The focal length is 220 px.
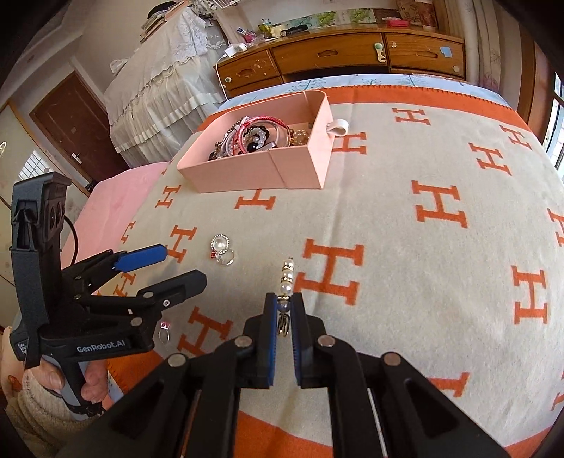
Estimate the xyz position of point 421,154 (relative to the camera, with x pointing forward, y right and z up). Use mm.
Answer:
(171, 140, 90)

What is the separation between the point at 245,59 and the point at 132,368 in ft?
3.83

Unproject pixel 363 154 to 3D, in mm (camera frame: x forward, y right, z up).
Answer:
(197, 82, 90)

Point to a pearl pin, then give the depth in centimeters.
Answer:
[286, 277], 13.2 centimeters

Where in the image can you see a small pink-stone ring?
(165, 329)

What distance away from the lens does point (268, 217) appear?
0.20 metres

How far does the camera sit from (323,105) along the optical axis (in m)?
0.18

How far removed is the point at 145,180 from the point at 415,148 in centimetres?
90.5

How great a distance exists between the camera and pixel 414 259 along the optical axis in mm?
130

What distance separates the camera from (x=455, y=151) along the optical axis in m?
0.16

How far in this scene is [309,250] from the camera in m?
0.16

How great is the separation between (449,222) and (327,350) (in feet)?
0.46

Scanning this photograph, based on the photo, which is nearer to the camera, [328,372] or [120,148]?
[328,372]

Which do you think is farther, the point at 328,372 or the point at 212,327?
the point at 212,327

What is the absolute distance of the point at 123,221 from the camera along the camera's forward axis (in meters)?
0.63

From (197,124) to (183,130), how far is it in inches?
6.53

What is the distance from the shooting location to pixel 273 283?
16.1 cm

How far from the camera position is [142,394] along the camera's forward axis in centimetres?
4.6

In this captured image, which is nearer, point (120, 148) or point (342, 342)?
point (342, 342)

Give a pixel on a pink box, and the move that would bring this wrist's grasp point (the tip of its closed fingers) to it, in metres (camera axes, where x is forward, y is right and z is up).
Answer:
(247,173), offset (0.074, -0.036, 0.105)
